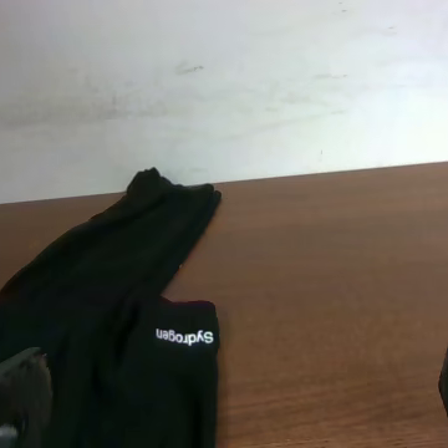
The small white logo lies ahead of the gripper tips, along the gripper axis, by 18 cm.
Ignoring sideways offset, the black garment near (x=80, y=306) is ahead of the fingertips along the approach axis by 21 cm.
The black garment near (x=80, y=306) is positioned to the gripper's left.
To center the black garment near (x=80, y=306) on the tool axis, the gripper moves 15 cm to the left and 15 cm down.
